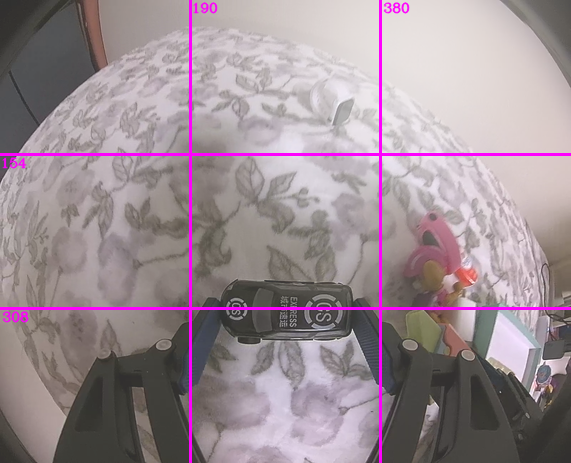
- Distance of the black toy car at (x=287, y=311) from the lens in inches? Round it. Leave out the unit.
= 4
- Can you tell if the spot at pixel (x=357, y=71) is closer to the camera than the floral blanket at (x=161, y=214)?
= no
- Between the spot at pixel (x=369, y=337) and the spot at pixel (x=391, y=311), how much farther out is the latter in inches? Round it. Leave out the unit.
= 3
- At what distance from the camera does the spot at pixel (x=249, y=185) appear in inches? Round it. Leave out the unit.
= 7
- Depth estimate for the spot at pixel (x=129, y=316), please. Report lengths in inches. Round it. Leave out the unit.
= 5
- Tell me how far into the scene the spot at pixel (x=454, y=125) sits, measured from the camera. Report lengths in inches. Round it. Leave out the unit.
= 11
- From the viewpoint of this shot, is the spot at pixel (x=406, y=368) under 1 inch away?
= no
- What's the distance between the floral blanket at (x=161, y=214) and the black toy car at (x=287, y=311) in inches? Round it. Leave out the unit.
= 5
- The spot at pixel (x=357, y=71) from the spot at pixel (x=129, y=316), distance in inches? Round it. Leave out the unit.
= 19
